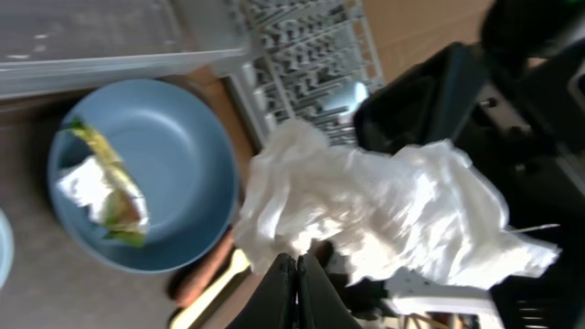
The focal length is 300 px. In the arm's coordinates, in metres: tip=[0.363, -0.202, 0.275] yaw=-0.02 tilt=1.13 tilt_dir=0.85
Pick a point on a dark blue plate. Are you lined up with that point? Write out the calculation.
Dark blue plate: at (161, 128)
Where the gripper would land if lowered straight down: (26, 259)
Error right in the picture ≈ 0.091 m
Error up in the picture ≈ 0.154 m
Picture right, in the arm's axes = (cos(yaw), sin(yaw)) = (cos(-0.02), sin(-0.02)) = (1.000, -0.020)
Picture up, in the arm's axes = (-sin(yaw), cos(yaw)) = (0.020, 1.000)
Move = error right × picture right + error up × picture up = 0.091 × (1.000, -0.020) + 0.154 × (0.020, 1.000) = (0.094, 0.152) m
Goal = tip + move = (0.363, -0.202) + (0.094, 0.152) = (0.457, -0.050) m
Length of the move = √(0.094² + 0.152²) = 0.179 m
Lined up (within 0.02 m)? 0.179 ≥ 0.02, so no
